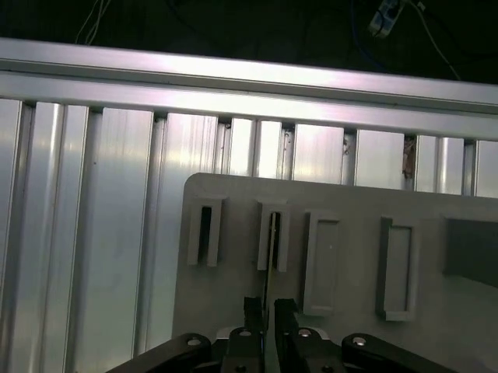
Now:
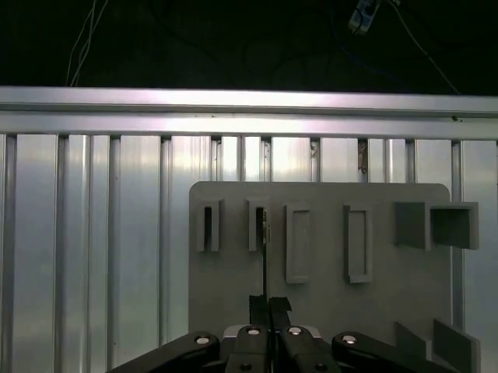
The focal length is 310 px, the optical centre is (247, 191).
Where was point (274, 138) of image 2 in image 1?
[298, 126]
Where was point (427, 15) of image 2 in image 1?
[452, 23]
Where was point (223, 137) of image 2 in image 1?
[234, 120]
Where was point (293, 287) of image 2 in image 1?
[311, 319]
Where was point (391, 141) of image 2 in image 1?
[445, 140]
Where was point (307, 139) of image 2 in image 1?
[340, 130]
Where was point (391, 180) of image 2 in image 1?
[443, 190]
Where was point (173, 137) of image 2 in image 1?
[170, 114]
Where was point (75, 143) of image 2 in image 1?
[44, 113]
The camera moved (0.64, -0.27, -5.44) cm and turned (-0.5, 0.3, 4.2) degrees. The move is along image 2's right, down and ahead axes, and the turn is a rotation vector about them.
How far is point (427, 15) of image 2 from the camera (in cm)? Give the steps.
Same point in image 1: (452, 23)
Lens distortion: small
With the camera's turn undone = (452, 23) rotated by (0.5, -0.3, -4.2) degrees = (438, 5)
Parallax in x = 438 - 427 = 11 px
Pixels from centre = 438 - 247 = 191 px
Depth = (focal length * move right - pixels from centre * move ahead) / parallax = (310 * 0.64 - 191 * (-5.44)) / 11 = (198.4 - (-1039.04)) / 11 = 1237.44 / 11 = 112.5 cm
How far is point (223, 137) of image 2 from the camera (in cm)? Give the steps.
Same point in image 1: (234, 120)
Lens distortion: small
With the camera's turn undone = (234, 120) rotated by (0.5, -0.3, -4.2) degrees = (227, 118)
Parallax in y = 118 - 137 = -19 px
Pixels from centre = 118 - 191 = -73 px
Depth = (focal length * move down - pixels from centre * move ahead) / parallax = (310 * (-0.27) - (-73) * (-5.44)) / (-19) = (-83.7 - 397.12) / (-19) = -480.82 / (-19) = 25.3 cm
